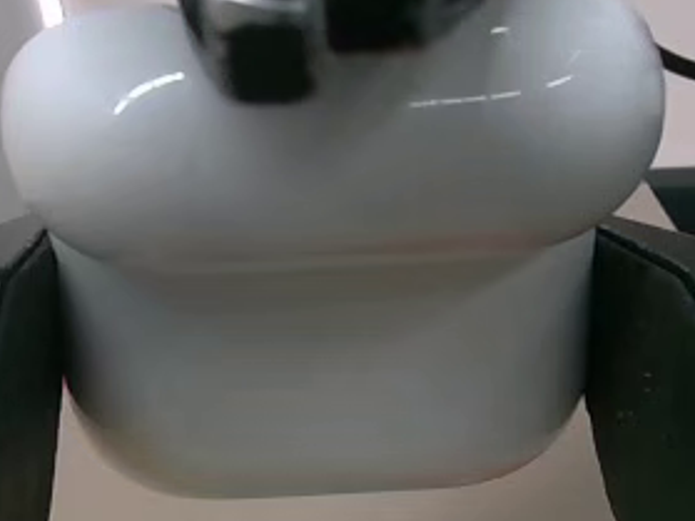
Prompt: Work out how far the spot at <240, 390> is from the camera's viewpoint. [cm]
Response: Roughly 8.8 cm from the viewpoint.

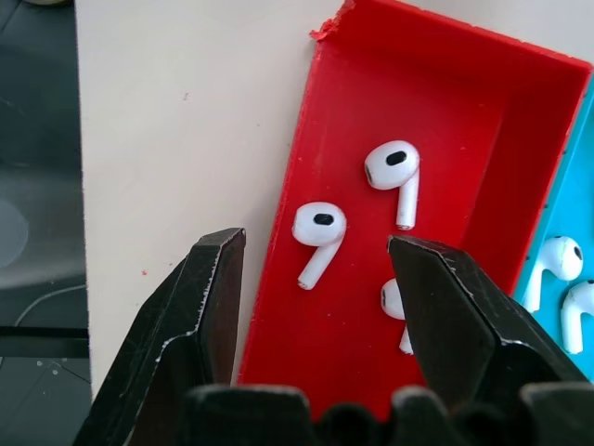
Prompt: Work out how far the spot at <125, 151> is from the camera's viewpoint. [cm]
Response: Roughly 12.8 cm from the viewpoint.

